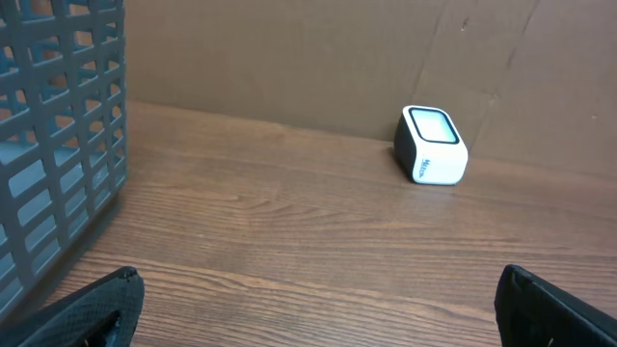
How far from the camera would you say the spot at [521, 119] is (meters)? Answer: Around 0.586 meters
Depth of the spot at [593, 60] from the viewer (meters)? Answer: Around 0.528 meters
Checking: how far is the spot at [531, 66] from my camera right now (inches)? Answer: Around 21.2 inches
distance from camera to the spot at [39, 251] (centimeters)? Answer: Around 21.3 centimeters
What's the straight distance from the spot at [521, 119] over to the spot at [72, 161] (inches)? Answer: Around 26.9 inches
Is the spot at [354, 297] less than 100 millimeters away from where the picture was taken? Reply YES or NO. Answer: NO
